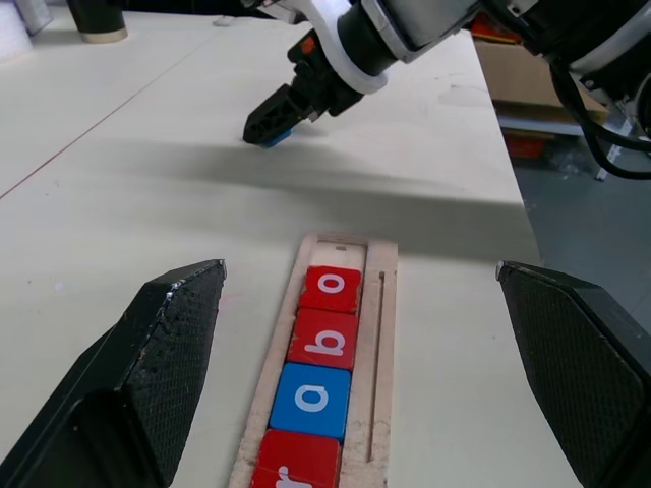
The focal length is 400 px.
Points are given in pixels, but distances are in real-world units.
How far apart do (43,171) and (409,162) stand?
0.300 metres

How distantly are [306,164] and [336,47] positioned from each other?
97mm

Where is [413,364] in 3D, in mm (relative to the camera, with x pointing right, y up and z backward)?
(43, -60, -200)

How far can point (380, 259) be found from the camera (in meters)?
0.246

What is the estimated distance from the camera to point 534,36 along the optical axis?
0.214m

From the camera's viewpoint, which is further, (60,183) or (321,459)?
(60,183)

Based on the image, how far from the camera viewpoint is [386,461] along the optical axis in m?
0.154

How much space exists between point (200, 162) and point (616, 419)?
32.3cm

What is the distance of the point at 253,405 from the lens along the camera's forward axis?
174 mm

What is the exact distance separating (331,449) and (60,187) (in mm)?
282

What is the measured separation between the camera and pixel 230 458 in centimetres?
16.5

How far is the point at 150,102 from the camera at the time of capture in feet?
1.371

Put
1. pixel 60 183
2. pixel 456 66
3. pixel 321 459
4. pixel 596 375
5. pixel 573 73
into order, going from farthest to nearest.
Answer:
pixel 456 66
pixel 60 183
pixel 573 73
pixel 321 459
pixel 596 375

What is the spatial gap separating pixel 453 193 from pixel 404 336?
0.143 m

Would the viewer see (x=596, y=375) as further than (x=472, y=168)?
No

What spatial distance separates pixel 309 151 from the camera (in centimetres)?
34.4

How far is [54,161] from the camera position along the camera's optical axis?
0.330 m

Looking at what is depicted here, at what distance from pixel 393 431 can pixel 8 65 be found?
0.619 meters

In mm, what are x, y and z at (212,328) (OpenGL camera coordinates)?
(-27, -20, -94)

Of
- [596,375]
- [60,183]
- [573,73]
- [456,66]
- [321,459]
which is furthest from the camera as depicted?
[456,66]

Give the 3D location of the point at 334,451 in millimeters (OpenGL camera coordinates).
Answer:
(3, -80, -154)

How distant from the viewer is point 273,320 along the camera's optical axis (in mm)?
217

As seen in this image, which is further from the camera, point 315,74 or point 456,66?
point 456,66
